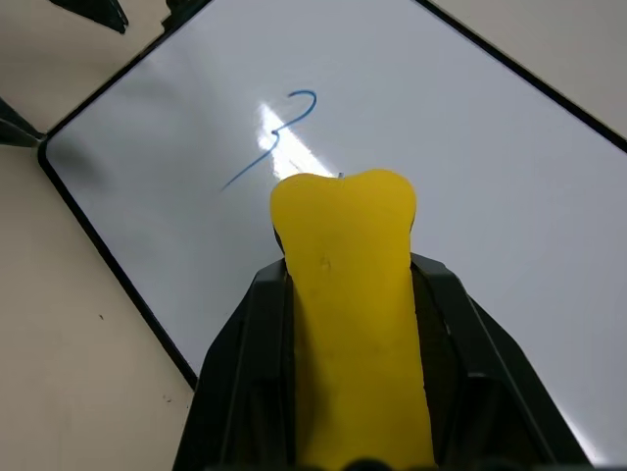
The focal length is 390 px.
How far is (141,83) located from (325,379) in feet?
0.631

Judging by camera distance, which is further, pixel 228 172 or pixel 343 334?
pixel 228 172

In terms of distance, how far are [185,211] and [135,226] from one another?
26mm

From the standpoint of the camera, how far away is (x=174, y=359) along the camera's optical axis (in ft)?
0.553

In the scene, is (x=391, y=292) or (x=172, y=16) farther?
(x=172, y=16)

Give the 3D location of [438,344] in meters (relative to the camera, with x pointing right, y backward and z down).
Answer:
(0.024, -0.071, 0.020)

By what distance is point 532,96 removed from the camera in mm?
187

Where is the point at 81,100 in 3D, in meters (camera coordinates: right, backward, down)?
(-0.123, -0.208, -0.073)

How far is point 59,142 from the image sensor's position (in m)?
0.204

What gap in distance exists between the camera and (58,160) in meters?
0.201

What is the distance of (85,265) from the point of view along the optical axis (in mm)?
183

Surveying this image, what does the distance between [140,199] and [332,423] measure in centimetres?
15.4

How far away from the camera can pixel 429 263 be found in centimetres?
9.0

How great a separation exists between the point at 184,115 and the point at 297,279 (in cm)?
14.7

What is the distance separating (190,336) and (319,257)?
107 mm

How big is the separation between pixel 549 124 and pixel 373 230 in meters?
0.145

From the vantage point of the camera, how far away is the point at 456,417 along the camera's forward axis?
0.213 ft

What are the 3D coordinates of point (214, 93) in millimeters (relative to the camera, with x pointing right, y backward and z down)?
(-49, -199, -73)

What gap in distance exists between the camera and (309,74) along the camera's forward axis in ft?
0.640

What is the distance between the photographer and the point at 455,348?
0.065m

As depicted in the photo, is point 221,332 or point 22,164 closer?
point 221,332
